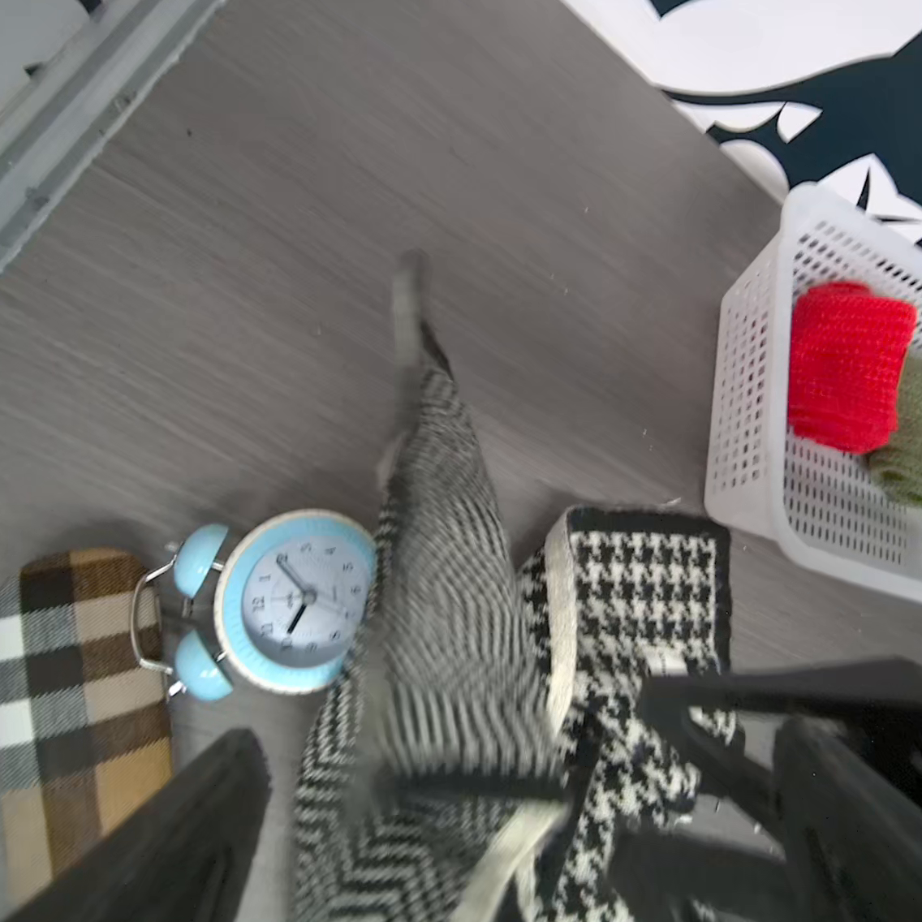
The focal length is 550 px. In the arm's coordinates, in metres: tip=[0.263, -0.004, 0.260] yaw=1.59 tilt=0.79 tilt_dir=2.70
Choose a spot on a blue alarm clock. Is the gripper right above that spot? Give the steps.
Blue alarm clock: pixel (300, 599)
Going straight down, the gripper lands at: (342, 649)
Offset right in the image ≈ -0.021 m
Offset up in the image ≈ 0.022 m
Image right, in the arm's axes = (cos(yaw), sin(yaw)) = (cos(1.59), sin(1.59)) = (-0.019, 1.000)
Image up, in the arm's axes = (-sin(yaw), cos(yaw)) = (-1.000, -0.019)
Move = offset right × image right + offset up × image up = -0.021 × (-0.019, 1.000) + 0.022 × (-1.000, -0.019) = (-0.022, -0.021) m
New position = tip + move = (0.263, -0.004) + (-0.022, -0.021) = (0.241, -0.025) m
Length of the move = √((-0.022)² + (-0.021)²) = 0.030 m
Lined up (within 0.02 m)? 0.030 ≥ 0.02, so no
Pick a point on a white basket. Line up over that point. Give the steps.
White basket: pixel (730, 388)
Going straight down, the gripper lands at: (342, 649)
Offset right in the image ≈ 0.290 m
Offset up in the image ≈ 0.172 m
Image right, in the arm's axes = (cos(yaw), sin(yaw)) = (cos(1.59), sin(1.59)) = (-0.019, 1.000)
Image up, in the arm's axes = (-sin(yaw), cos(yaw)) = (-1.000, -0.019)
Move = offset right × image right + offset up × image up = 0.290 × (-0.019, 1.000) + 0.172 × (-1.000, -0.019) = (-0.178, 0.287) m
New position = tip + move = (0.263, -0.004) + (-0.178, 0.287) = (0.085, 0.283) m
Length of the move = √((-0.178)² + 0.287²) = 0.338 m
Lined up already (within 0.02 m)? 0.338 ≥ 0.02, so no
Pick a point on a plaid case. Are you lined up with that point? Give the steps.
Plaid case: pixel (73, 700)
Going straight down, the gripper lands at: (342, 649)
Offset right in the image ≈ -0.109 m
Offset up in the image ≈ -0.017 m
Image right, in the arm's axes = (cos(yaw), sin(yaw)) = (cos(1.59), sin(1.59)) = (-0.019, 1.000)
Image up, in the arm's axes = (-sin(yaw), cos(yaw)) = (-1.000, -0.019)
Move = offset right × image right + offset up × image up = -0.109 × (-0.019, 1.000) + (-0.017) × (-1.000, -0.019) = (0.019, -0.109) m
New position = tip + move = (0.263, -0.004) + (0.019, -0.109) = (0.282, -0.113) m
Length of the move = √(0.019² + (-0.109)²) = 0.111 m
Lined up (within 0.02 m)? 0.111 ≥ 0.02, so no
